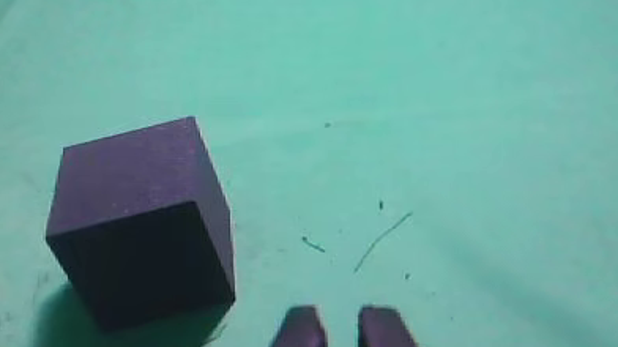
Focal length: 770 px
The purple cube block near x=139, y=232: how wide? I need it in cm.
7.4 cm
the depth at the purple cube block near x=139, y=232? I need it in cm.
28.3 cm
